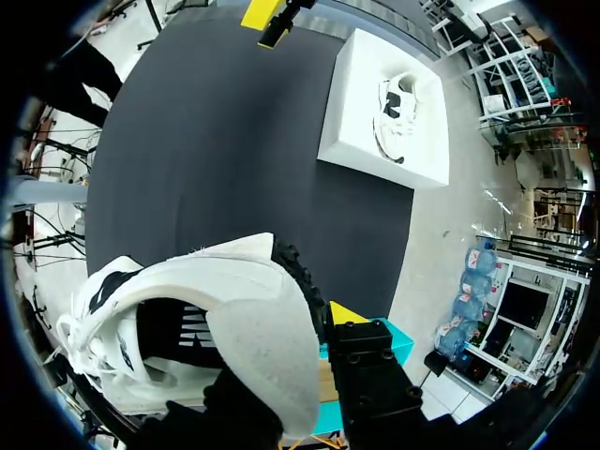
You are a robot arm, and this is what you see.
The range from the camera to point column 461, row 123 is 167.4 cm.
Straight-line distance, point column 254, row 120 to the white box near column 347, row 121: 22.4 cm.
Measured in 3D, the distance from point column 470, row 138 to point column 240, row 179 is 276.9 cm.
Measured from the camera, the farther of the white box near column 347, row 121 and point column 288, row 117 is point column 288, row 117.
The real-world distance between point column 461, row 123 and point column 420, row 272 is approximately 194.2 cm.
